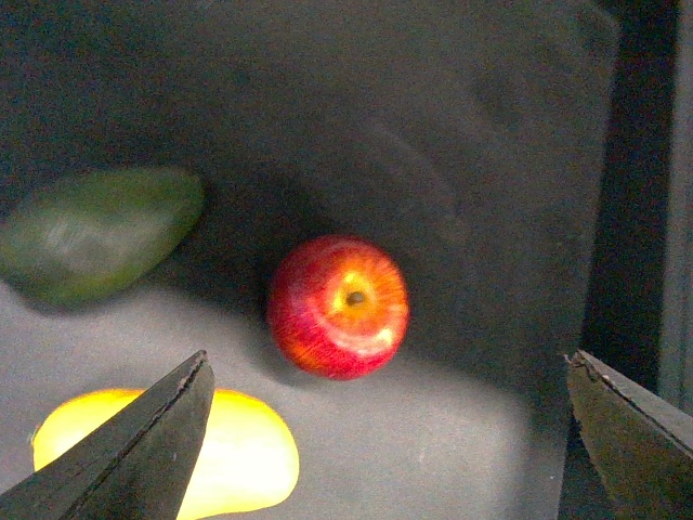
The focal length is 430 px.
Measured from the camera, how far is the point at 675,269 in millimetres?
332

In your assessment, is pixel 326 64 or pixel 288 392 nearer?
pixel 288 392

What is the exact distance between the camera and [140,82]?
280mm

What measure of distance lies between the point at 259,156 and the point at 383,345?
16.1 centimetres

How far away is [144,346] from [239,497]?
0.316ft

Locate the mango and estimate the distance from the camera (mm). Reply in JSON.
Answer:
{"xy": [239, 456], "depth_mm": 200}

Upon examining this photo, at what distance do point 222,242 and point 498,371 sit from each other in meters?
0.230

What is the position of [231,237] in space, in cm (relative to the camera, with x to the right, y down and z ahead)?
(-7.4, -1.7, 27.3)

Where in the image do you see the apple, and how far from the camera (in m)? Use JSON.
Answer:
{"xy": [338, 309], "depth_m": 0.219}

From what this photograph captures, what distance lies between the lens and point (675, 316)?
32.0 cm

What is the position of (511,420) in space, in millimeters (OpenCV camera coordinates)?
(126, 120, 330)

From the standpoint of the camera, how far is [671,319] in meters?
0.320

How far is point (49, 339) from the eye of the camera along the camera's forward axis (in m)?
0.219

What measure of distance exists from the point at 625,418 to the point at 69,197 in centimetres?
21.6

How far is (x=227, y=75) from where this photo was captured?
1.008 ft

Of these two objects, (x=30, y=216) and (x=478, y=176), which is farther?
(x=478, y=176)

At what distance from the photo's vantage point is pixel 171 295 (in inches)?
9.78

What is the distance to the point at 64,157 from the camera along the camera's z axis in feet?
0.810

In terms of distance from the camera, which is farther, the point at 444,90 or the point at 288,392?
the point at 444,90
